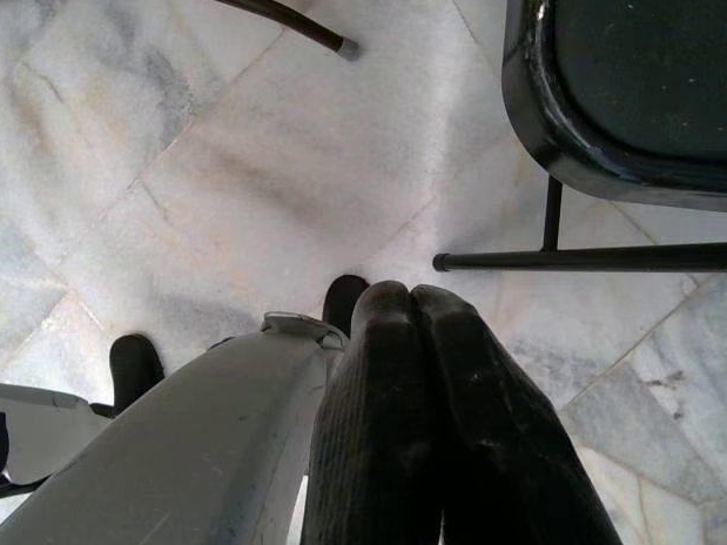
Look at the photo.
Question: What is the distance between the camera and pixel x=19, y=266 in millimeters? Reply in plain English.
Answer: 697 millimetres, roughly.

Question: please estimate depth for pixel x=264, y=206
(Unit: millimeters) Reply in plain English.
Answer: It's 658 millimetres away.

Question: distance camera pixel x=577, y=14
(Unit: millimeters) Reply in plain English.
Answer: The depth is 220 millimetres.

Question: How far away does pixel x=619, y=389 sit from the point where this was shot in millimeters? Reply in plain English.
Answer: 641 millimetres or so.

